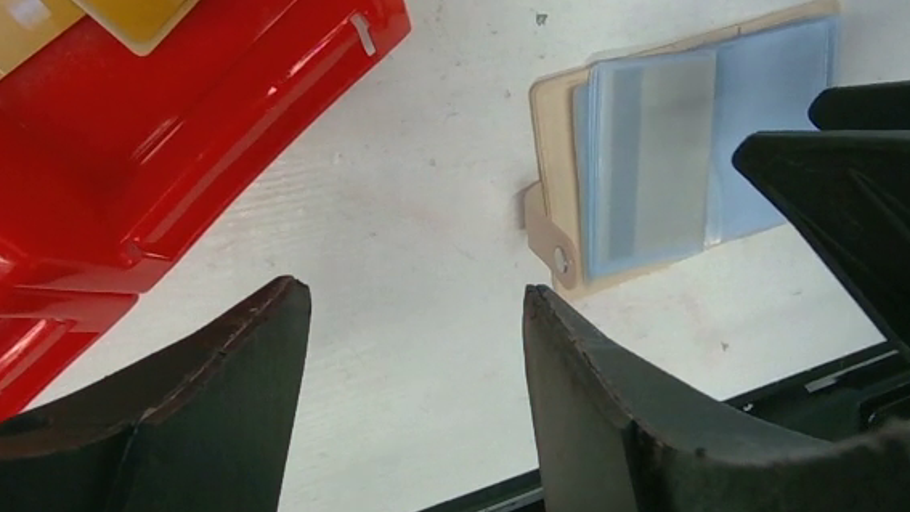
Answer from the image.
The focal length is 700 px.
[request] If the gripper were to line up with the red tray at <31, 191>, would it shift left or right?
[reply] left
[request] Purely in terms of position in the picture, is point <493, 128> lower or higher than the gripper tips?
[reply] higher
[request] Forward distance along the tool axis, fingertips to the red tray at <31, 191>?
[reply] 3.9 centimeters
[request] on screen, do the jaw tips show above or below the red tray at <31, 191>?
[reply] below
